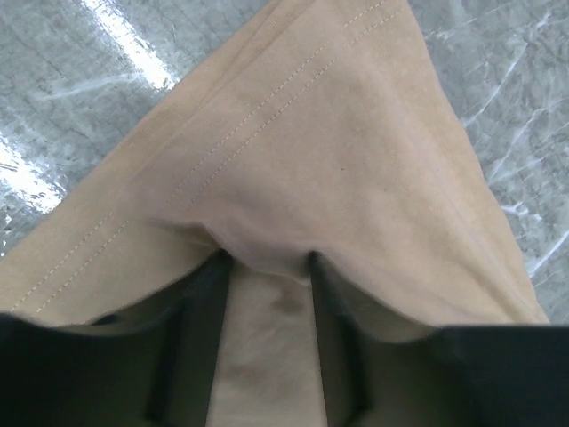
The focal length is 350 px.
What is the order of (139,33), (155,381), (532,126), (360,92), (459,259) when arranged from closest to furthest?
(155,381)
(139,33)
(360,92)
(459,259)
(532,126)

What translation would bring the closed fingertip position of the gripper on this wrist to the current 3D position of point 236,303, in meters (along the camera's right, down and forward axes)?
(-0.014, 0.021, 0.003)

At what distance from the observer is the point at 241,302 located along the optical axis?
0.15 meters

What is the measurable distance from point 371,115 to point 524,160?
0.387ft

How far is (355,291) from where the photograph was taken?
0.10 meters

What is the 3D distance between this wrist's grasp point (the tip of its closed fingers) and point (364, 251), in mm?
45

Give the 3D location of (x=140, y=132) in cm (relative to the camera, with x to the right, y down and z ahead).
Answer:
(-5.2, -3.1, 12.7)

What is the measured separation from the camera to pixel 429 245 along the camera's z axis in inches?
6.71

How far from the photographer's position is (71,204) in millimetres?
124

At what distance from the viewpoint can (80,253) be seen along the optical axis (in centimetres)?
12.6

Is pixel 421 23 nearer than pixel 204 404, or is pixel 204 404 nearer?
pixel 204 404

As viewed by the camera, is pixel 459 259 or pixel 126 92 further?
pixel 459 259

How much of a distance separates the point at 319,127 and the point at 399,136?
0.04 meters

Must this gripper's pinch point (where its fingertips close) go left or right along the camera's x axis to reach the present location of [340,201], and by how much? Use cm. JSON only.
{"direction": "right", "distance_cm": 3.1}

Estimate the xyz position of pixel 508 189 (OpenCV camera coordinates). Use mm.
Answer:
(133, -16, 204)

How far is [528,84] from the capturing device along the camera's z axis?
0.621 feet

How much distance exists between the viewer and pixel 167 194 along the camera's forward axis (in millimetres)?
130

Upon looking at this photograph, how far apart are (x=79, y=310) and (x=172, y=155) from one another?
2.69 inches

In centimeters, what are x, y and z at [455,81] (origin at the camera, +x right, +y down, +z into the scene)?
(8.6, -6.7, 17.3)

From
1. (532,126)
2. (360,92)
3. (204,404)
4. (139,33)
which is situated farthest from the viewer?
(532,126)

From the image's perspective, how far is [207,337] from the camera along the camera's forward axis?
10.3 cm

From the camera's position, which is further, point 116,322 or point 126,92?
point 126,92

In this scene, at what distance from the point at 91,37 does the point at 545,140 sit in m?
0.24

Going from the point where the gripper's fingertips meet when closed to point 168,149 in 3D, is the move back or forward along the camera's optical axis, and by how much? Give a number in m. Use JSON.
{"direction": "back", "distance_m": 0.021}

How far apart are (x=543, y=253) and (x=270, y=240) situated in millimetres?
200

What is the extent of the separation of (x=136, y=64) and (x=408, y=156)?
118 mm

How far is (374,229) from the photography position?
0.16m
